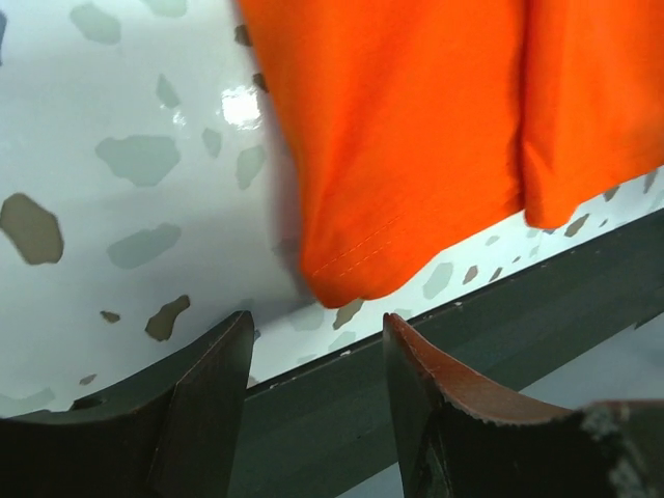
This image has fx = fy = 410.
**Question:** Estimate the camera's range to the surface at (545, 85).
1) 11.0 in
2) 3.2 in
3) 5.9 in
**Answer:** 3

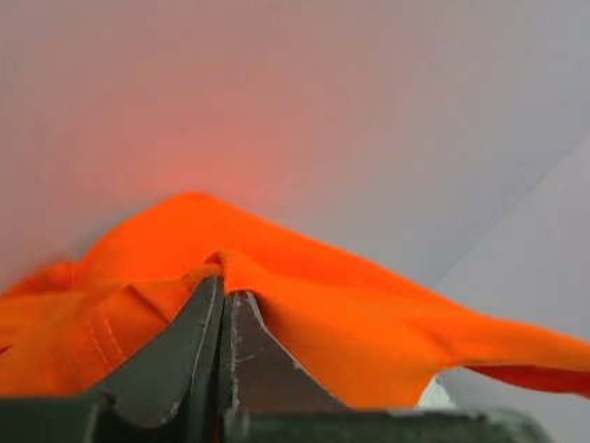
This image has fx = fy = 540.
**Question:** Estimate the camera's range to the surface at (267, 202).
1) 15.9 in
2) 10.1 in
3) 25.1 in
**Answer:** 3

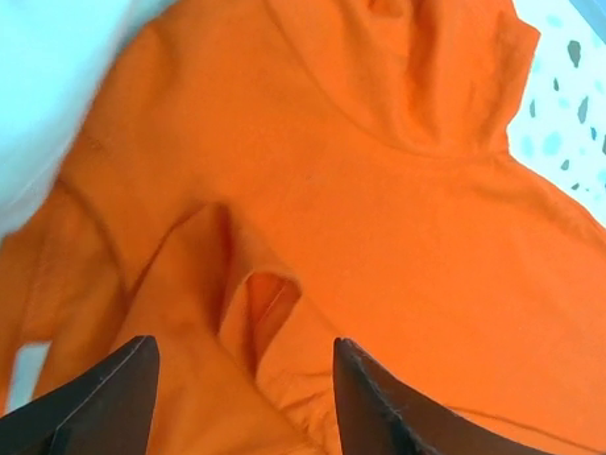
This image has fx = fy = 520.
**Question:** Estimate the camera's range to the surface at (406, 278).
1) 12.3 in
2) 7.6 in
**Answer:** 1

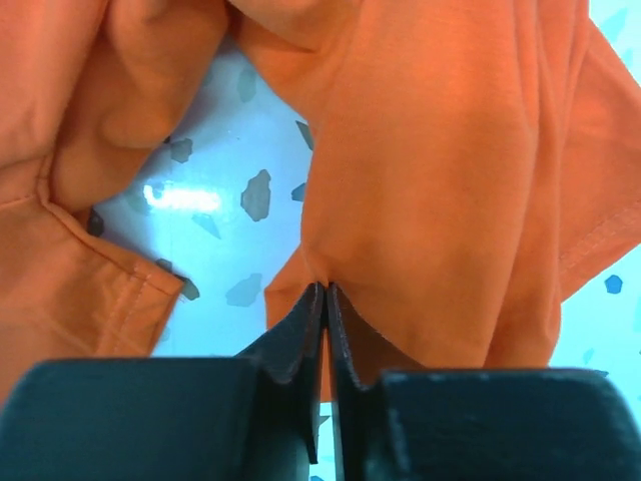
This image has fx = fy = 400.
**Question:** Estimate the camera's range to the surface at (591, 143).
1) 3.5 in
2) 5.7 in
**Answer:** 2

